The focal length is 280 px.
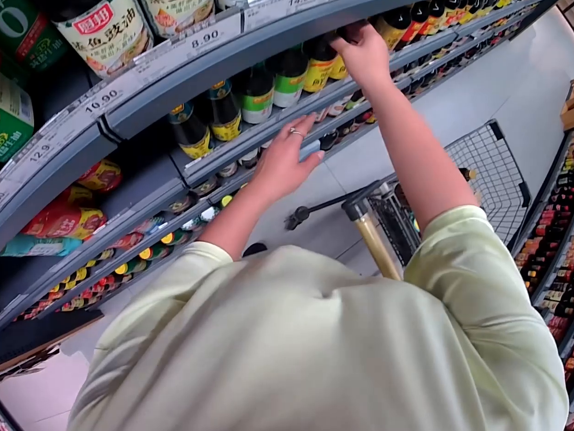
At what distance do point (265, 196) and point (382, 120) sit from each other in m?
0.192

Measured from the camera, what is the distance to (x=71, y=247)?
45.0 cm

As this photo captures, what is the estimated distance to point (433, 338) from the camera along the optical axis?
0.188m

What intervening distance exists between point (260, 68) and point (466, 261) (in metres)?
0.368

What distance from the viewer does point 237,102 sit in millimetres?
421

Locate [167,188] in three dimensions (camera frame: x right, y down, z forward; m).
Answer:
(-0.229, -0.048, 0.507)

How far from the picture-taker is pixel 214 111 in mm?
409

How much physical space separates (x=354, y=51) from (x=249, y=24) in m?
0.172

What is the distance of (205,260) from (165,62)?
0.239m

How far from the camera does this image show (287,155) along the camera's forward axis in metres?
0.399

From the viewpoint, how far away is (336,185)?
1.442 m

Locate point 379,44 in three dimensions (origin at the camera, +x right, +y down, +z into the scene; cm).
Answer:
(12.7, -22.4, 31.3)

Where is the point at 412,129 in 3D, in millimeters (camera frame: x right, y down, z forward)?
(151, -99, 302)

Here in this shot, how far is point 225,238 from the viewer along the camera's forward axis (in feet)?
1.227

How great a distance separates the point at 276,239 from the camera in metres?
1.382

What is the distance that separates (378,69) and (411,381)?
342 mm

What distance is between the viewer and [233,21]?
0.628 ft
